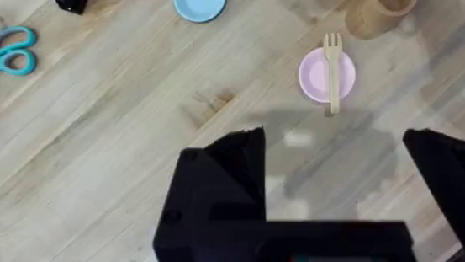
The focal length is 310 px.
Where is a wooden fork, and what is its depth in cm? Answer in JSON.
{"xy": [332, 72], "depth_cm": 43.3}
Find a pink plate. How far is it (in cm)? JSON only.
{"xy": [314, 78], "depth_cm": 44.0}
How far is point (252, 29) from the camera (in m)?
0.457
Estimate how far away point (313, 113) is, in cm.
44.0
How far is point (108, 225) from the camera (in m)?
0.448
